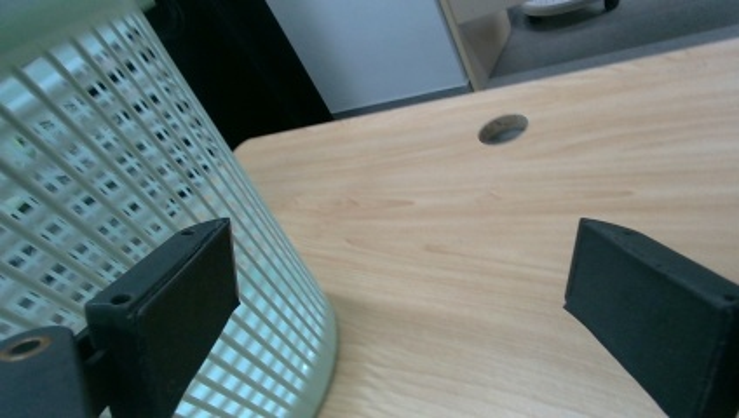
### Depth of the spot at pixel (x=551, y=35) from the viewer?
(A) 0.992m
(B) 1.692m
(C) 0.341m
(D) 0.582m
B

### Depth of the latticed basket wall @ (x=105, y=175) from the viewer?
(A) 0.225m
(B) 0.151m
B

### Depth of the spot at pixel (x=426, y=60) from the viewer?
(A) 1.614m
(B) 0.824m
A

